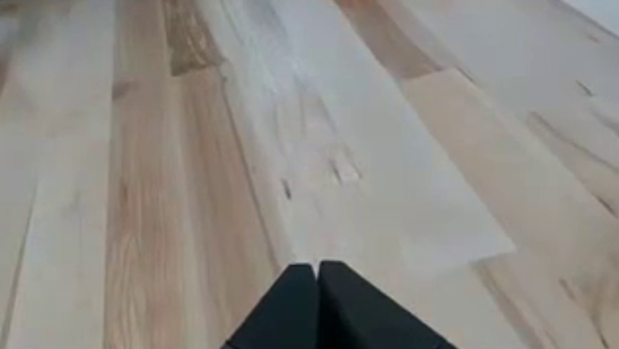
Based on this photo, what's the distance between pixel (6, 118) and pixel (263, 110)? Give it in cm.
~19.2 cm
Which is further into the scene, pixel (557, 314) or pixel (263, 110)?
pixel (263, 110)
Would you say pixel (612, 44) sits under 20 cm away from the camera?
no
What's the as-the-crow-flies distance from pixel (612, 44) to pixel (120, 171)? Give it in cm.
~29.3 cm
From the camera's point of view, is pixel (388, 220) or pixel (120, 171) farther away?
pixel (120, 171)
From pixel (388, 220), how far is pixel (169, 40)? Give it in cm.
~27.6 cm
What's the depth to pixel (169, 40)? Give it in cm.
~49.1 cm
